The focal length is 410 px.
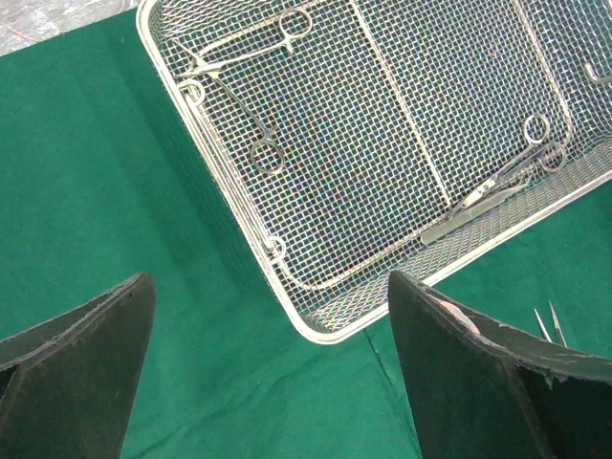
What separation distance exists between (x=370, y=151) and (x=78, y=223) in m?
0.24

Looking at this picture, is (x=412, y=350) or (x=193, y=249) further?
(x=193, y=249)

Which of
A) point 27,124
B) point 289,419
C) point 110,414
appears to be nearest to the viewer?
point 110,414

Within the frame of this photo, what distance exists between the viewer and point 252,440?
31.8 centimetres

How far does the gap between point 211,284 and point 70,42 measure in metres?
0.21

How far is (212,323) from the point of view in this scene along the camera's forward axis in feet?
1.03

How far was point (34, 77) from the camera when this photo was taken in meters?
0.28

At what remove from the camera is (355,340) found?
1.125 feet

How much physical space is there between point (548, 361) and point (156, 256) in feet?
0.91

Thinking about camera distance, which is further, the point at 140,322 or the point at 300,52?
the point at 300,52

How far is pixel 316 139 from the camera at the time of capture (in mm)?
335

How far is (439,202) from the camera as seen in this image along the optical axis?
36.5 cm

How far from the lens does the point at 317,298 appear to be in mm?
335

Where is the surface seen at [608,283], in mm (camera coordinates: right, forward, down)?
(286, 411, 51)

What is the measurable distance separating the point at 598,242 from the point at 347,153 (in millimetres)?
262

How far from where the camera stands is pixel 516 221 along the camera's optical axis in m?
0.33

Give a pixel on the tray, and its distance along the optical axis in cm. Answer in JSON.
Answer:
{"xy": [322, 172], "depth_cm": 33.6}

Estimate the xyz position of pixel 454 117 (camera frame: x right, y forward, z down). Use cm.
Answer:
(12.9, 37.0, -9.8)
